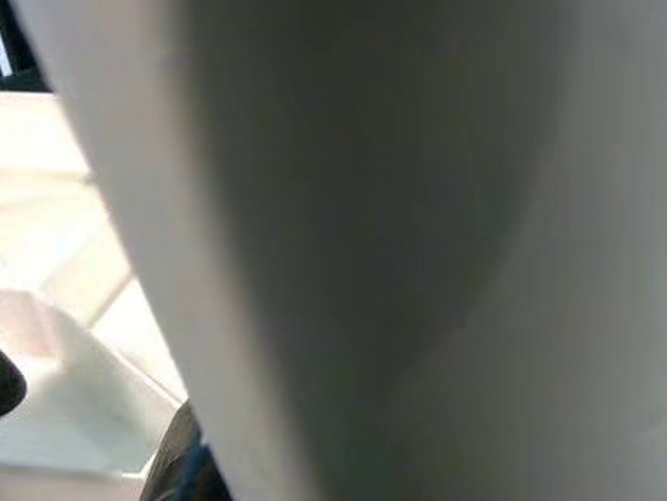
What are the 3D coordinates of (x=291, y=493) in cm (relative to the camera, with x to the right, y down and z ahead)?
(-0.4, 2.6, 6.5)

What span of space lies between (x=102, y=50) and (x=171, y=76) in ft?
0.033

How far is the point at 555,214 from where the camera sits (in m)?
0.053

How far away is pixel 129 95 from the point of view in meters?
0.057

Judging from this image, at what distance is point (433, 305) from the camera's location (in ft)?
0.172

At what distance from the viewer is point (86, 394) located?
237 mm

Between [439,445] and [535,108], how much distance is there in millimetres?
33

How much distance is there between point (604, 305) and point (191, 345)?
0.146 ft

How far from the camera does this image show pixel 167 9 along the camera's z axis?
51mm

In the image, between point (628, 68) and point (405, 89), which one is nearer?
point (405, 89)

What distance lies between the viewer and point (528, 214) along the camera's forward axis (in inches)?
2.04

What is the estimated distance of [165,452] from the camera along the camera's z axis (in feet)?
0.244

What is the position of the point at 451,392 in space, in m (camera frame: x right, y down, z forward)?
(0.011, 0.013, 0.055)

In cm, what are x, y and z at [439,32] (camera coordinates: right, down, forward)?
(0.9, -1.8, 4.6)

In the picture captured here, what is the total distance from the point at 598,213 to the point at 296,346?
3.3 cm

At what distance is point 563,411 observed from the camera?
0.057 metres

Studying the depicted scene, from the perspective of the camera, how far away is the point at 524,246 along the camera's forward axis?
2.07 inches
